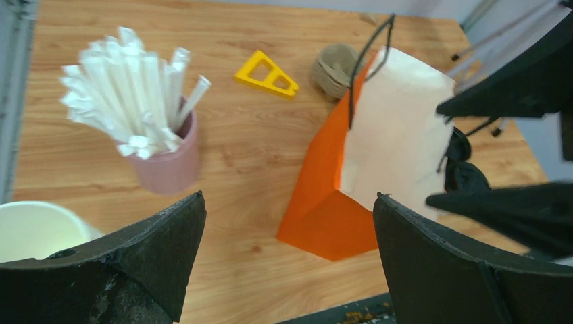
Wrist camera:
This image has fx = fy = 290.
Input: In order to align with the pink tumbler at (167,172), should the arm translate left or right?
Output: Left, I think.
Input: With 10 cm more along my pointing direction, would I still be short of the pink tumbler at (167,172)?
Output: Yes.
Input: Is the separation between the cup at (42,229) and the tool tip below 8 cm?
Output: No.
